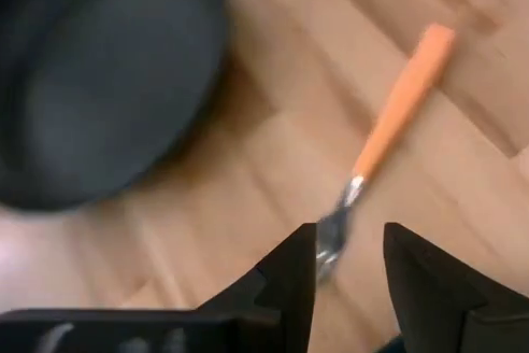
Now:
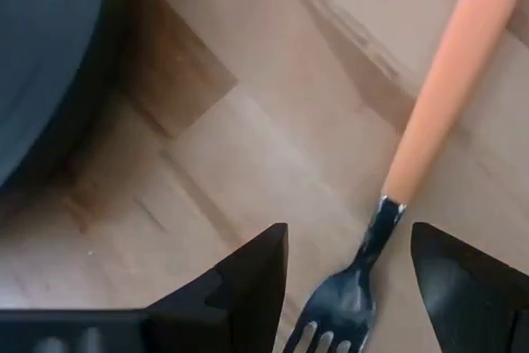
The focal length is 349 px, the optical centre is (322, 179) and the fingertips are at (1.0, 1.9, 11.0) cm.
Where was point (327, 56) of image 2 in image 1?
[331, 96]
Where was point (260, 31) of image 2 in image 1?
[294, 82]
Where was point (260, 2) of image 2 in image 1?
[296, 67]
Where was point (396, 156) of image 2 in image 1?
[362, 151]
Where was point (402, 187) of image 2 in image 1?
[365, 169]
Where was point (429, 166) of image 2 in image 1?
[378, 158]
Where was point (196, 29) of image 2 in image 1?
[260, 81]
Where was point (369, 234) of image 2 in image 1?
[343, 195]
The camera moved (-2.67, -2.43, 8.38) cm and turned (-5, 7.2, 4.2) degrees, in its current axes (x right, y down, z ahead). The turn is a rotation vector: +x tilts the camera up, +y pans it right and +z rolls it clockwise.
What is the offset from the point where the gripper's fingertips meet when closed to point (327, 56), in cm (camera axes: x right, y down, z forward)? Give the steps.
In image 1: (331, 96)
Lens distortion: small
Without the rotation = (331, 96) rotated by (5, -7.2, -4.2) degrees = (279, 64)
Disparity in x = 279 - 327 = -48 px
Pixels from centre = 279 - 322 = -43 px
Depth = (focal length × move right - pixels from centre × move ahead) / disparity = (349 × (-2.67) - (-43) × 8.38) / (-48) = (-931.83 - (-360.34)) / (-48) = -571.49 / (-48) = 11.9 cm
Right of the camera = (x - centre x) × depth / focal length = (327 - 322) × 11.9 / 349 = 0.2 cm
Down from the camera = (y - centre y) × depth / focal length = (56 - 179) × 11.9 / 349 = -4.2 cm
From the fingertips = (right, down, depth) - fingertips = (0.2, -4.2, 11.9) - (1.0, 1.9, 11.0) = (-0.8, -6.1, 0.9) cm
Between the fingers? no
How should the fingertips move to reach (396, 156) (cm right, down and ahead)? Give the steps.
In image 1: (362, 151)
Lens distortion: small
Without the rotation = (362, 151) rotated by (5, -7.2, -4.2) degrees = (315, 119)
Disparity in x = 315 - 396 = -81 px
Pixels from centre = 315 - 322 = -7 px
Depth = (focal length × move right - pixels from centre × move ahead) / disparity = (349 × (-2.67) - (-7) × 8.38) / (-81) = (-931.83 - (-58.66)) / (-81) = -873.17 / (-81) = 10.8 cm
Right of the camera = (x - centre x) × depth / focal length = (396 - 322) × 10.8 / 349 = 2.3 cm
Down from the camera = (y - centre y) × depth / focal length = (156 - 179) × 10.8 / 349 = -0.7 cm
From the fingertips = (right, down, depth) - fingertips = (2.3, -0.7, 10.8) - (1.0, 1.9, 11.0) = (1.3, -2.6, -0.2) cm
Between the fingers? no
